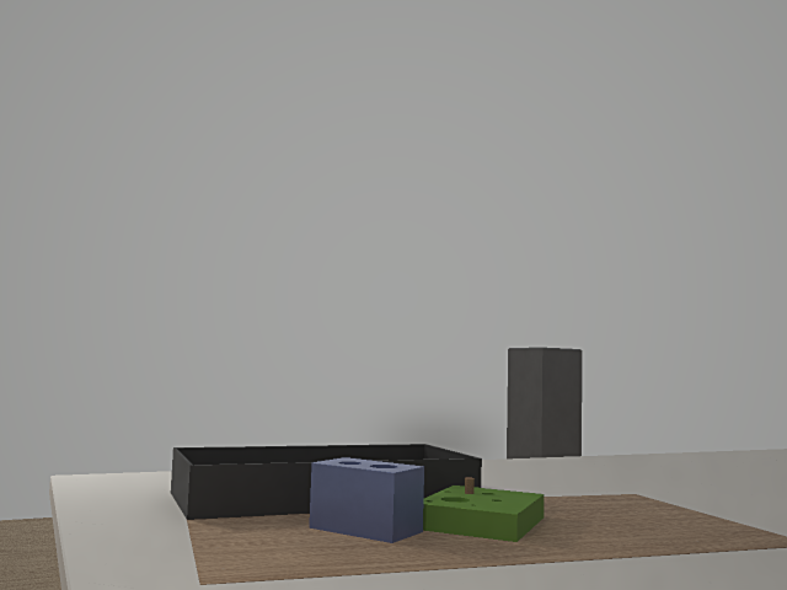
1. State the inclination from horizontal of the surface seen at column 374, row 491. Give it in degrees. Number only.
90
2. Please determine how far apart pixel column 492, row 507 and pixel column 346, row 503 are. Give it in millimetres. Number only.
167
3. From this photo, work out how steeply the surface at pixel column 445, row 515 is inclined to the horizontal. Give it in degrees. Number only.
90
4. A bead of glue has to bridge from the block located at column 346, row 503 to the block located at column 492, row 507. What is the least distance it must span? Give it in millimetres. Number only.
7
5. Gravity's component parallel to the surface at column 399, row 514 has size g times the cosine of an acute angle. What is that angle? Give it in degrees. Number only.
0
